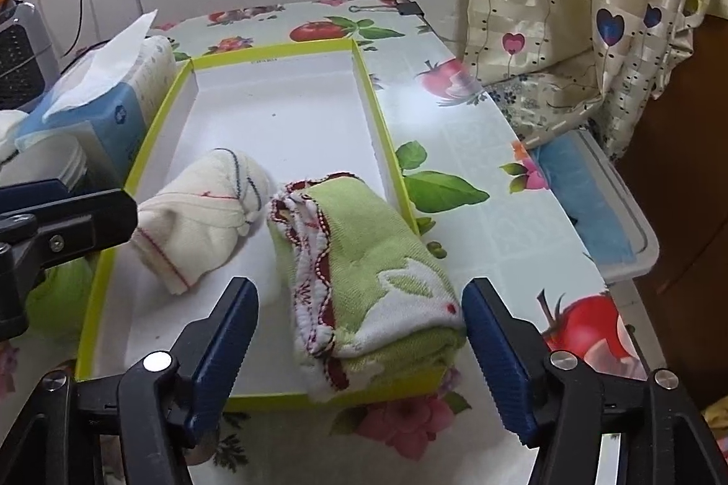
Prompt: Which half of the frame is the worse place to drop a tool that must not touch the white cloth @ x=188, y=231, left or right?
Response: left

Prompt: Hooking the white cloth @ x=188, y=231 and towing it leftward across the picture would take it which way, away from the centre or toward the centre?
Response: away from the centre

